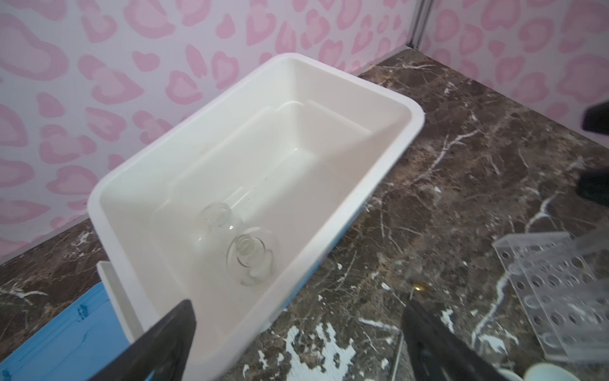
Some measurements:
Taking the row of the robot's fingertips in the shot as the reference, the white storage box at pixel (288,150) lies above it.
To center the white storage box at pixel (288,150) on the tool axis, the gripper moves 0.011 m left and 0.040 m down.
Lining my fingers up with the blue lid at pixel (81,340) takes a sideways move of 0.316 m left.
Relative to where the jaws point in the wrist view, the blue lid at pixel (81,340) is 0.240 m down.
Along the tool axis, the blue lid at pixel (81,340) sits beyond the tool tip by 0.131 m.
